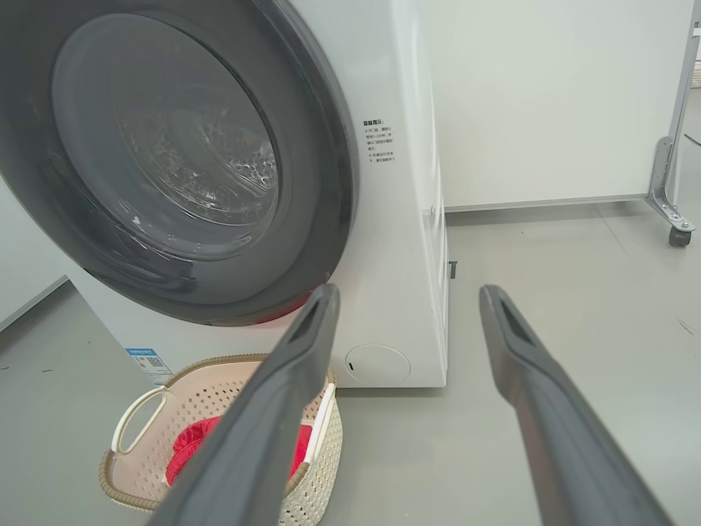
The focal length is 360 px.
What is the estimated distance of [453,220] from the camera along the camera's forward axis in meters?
1.113

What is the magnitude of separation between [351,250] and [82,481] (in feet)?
1.972

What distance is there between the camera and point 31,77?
1.388 feet

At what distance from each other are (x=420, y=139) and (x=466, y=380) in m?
0.411

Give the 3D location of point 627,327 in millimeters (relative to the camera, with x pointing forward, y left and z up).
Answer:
(605, -517, -119)

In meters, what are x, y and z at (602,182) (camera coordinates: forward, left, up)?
(0.870, -0.650, 0.214)

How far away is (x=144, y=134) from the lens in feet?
1.549

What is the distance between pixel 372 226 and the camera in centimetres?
42.6

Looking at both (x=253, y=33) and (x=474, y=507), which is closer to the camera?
(x=253, y=33)

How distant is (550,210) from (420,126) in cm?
82.7

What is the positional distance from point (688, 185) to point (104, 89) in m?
1.445

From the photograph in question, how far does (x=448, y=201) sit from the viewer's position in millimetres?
1005

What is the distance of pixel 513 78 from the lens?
0.796 m

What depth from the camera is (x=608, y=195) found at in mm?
886

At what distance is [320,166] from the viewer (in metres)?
0.356

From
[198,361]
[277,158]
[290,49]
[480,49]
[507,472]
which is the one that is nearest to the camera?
[290,49]

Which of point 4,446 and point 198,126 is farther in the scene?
point 4,446

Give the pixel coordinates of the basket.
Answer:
(147, 409)
